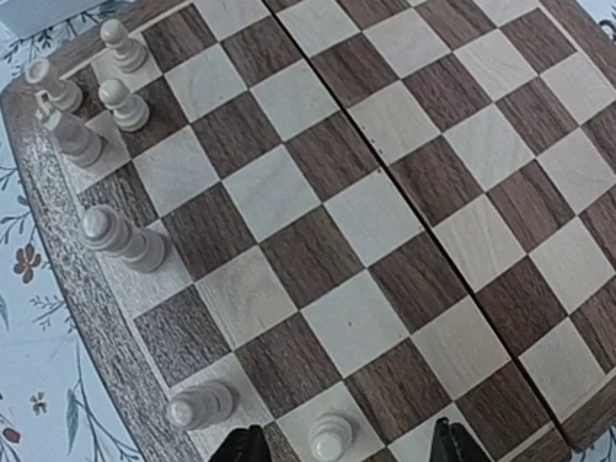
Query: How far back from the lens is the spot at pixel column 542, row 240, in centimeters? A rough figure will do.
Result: It's roughly 19 cm from the lens.
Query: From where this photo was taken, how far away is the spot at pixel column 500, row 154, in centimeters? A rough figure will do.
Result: Roughly 19 cm.
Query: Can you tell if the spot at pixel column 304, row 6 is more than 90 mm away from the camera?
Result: yes
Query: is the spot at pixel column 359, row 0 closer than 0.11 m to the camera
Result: no
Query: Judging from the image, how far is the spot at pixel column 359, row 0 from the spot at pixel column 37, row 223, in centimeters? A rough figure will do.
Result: Looks like 18 cm.
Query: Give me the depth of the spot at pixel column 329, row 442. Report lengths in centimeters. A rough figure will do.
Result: It's roughly 17 cm from the lens.
